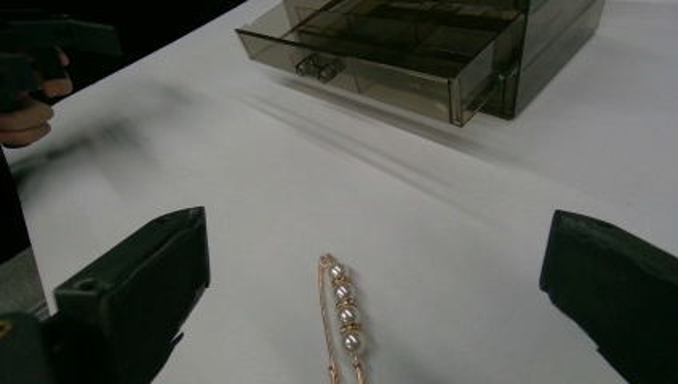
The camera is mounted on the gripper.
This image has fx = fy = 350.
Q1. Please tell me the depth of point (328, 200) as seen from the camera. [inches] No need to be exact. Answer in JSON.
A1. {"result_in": 9}

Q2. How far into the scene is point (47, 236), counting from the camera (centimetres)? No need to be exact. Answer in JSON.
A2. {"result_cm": 28}

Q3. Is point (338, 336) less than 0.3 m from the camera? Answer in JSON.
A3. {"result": true}

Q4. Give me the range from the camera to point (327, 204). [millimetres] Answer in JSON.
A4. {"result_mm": 227}

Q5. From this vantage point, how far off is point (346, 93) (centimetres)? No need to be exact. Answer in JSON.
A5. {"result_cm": 31}

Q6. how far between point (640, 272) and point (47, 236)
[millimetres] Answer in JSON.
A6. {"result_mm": 370}

